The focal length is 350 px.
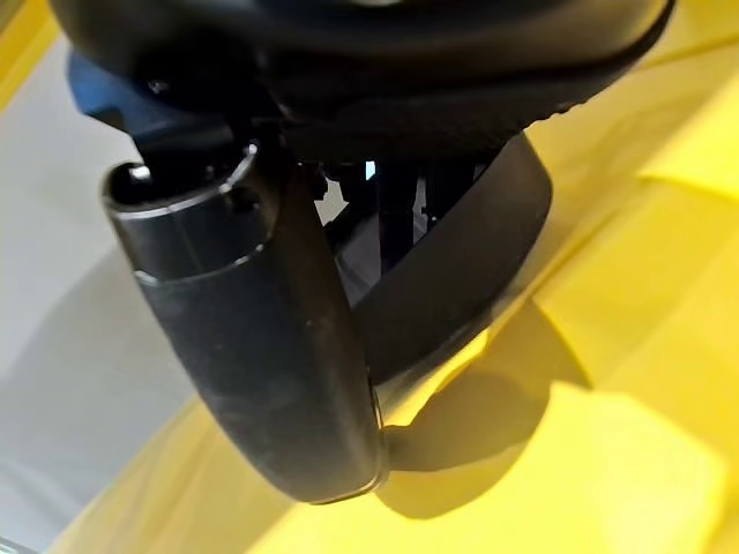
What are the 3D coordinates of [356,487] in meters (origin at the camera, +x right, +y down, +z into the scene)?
(-0.003, 0.049, 0.086)

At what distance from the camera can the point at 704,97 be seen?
13.8 cm

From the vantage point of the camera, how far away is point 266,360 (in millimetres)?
63

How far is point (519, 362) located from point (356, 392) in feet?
0.221

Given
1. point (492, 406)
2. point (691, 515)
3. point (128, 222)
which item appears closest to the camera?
point (128, 222)

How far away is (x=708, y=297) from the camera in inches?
4.04

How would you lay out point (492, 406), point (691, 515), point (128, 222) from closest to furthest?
point (128, 222), point (691, 515), point (492, 406)

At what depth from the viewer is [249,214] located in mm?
54

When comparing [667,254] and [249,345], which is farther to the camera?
[667,254]

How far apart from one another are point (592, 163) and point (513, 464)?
0.425ft

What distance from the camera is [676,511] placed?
0.083 metres

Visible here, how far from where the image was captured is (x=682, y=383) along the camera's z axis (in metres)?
0.095

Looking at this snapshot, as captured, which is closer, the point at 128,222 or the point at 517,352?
the point at 128,222

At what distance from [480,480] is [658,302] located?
3.08 inches

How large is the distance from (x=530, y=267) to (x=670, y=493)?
76 mm

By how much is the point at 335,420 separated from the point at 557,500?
0.071 metres

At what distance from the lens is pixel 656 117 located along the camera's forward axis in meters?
0.147

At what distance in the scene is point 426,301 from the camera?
111 mm

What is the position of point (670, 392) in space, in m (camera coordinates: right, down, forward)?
(0.083, 0.029, 0.095)

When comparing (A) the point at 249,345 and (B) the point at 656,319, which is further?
(B) the point at 656,319

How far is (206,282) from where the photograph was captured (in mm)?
55

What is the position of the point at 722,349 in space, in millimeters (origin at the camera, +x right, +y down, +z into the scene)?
(97, 16, 94)

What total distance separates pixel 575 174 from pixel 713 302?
0.076 m
